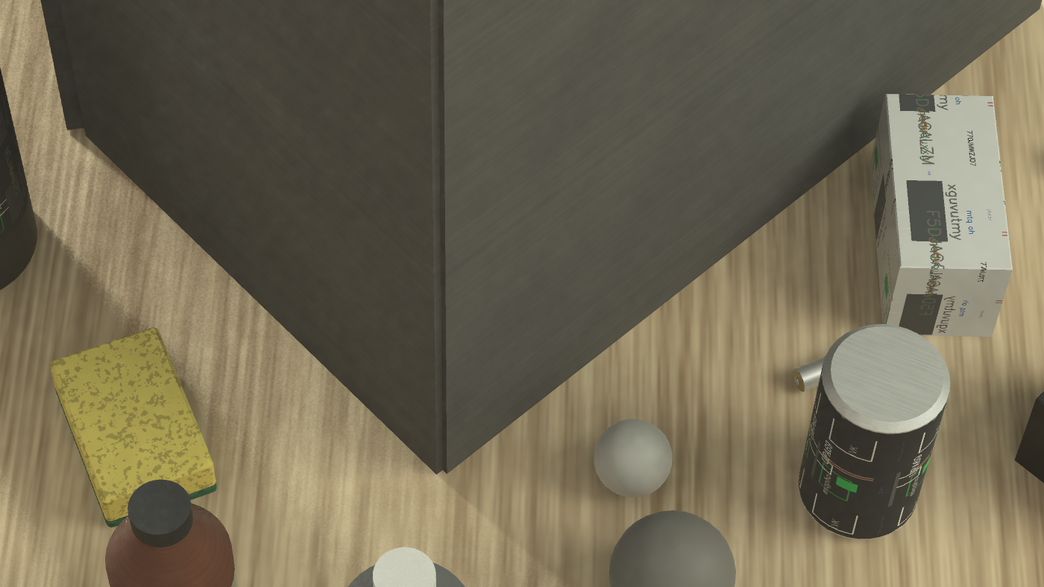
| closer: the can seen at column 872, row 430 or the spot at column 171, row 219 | the can seen at column 872, row 430 |
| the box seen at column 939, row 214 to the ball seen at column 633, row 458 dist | 0.2 meters |
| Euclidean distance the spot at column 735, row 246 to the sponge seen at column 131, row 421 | 0.4 meters |
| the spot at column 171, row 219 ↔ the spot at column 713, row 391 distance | 0.3 meters |
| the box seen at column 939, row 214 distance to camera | 1.5 meters |
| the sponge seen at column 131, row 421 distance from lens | 1.4 meters |
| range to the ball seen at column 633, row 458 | 1.4 meters |
